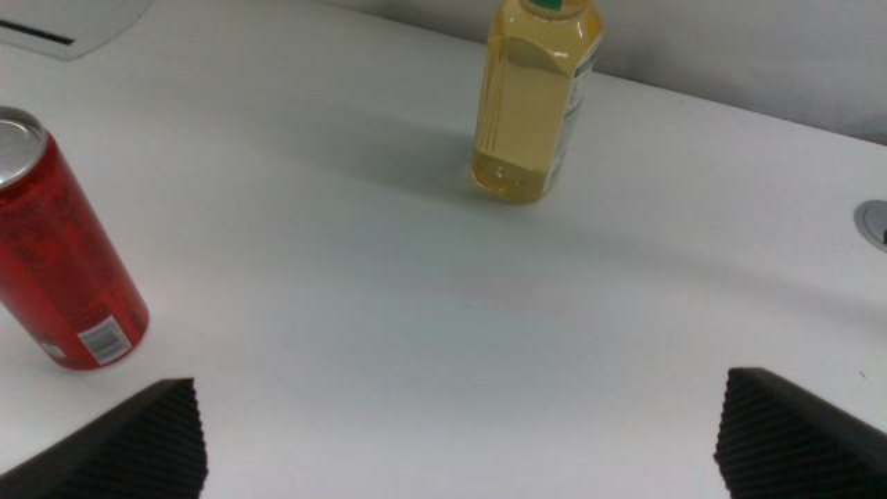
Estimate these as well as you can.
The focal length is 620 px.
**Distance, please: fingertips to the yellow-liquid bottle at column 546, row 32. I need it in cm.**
Around 28.1 centimeters to the yellow-liquid bottle at column 546, row 32.

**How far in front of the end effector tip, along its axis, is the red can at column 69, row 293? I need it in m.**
0.169 meters more.

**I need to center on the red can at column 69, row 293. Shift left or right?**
Looks like left.

